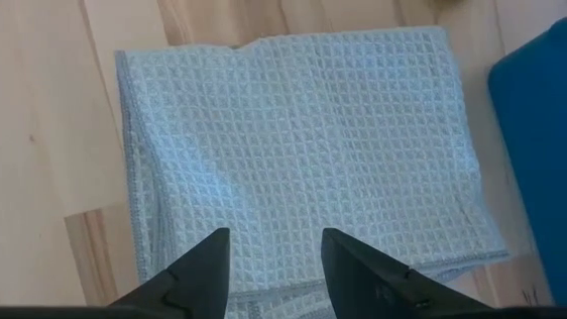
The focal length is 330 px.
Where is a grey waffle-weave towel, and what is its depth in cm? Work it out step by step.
Pixel: (297, 131)
Endpoints: (130, 203), (478, 170)
Size in pixels = sqrt((478 - 130)**2 + (203 - 170)**2) = 350 px
Real size ~ 22.4 cm
Depth = focal length * real size / size in pixels = 330 * 22.4 / 350 = 21.1 cm
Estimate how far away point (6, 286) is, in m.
0.19
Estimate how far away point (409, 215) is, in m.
0.21
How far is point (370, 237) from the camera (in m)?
0.20
